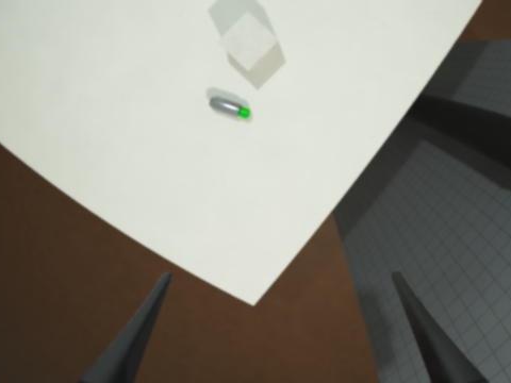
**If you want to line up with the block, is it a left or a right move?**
left

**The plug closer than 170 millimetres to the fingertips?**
no

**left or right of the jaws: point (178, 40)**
left

